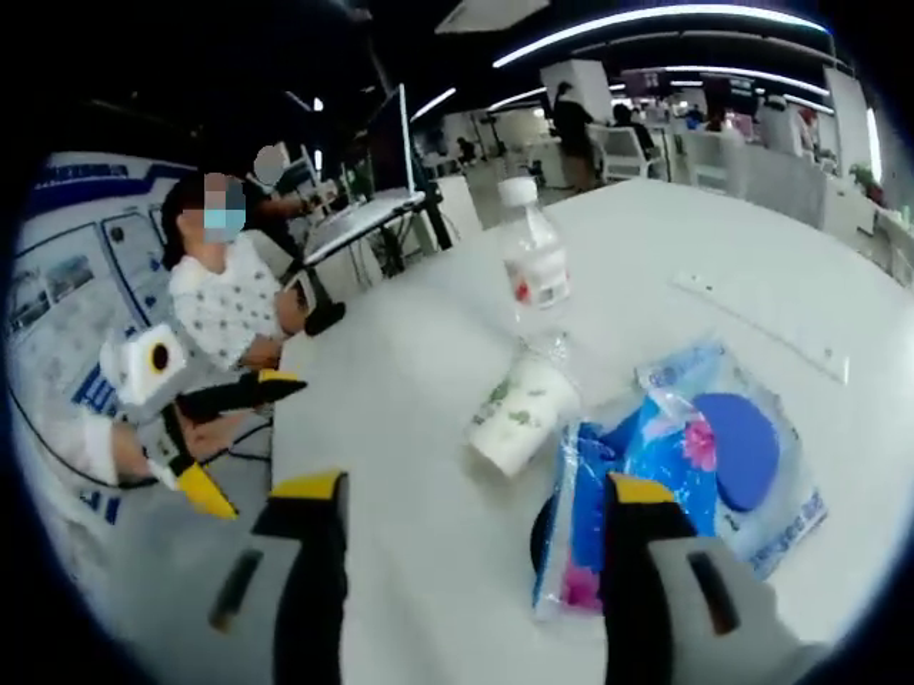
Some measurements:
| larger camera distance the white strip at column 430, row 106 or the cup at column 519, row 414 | the white strip |
